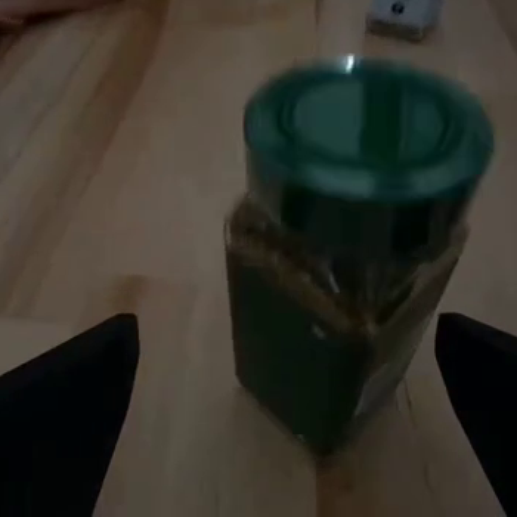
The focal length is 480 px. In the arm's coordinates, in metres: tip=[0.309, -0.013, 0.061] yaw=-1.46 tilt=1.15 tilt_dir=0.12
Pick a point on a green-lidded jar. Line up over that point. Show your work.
Green-lidded jar: pixel (353, 266)
Going straight down, the gripper lands at: (292, 338)
Gap right in the image ~ 0.008 m
Gap up in the image ~ -0.007 m (measured in the arm's xy plane; from this camera angle, the point appears above the landing spot)
Image right, in the arm's axes = (cos(yaw), sin(yaw)) = (cos(-1.46), sin(-1.46)) = (0.111, -0.994)
Image up, in the arm's axes = (-sin(yaw), cos(yaw)) = (0.994, 0.111)
Move = gap right * image right + gap up * image up = 0.008 * (0.111, -0.994) + (-0.007) * (0.994, 0.111) = (-0.006, -0.009) m
New position = tip + move = (0.309, -0.013) + (-0.006, -0.009) = (0.303, -0.022) m
Length of the move = sqrt((-0.006)**2 + (-0.009)**2) = 0.011 m
Already lined up (within 0.02 m)? 0.011 < 0.02, so yes
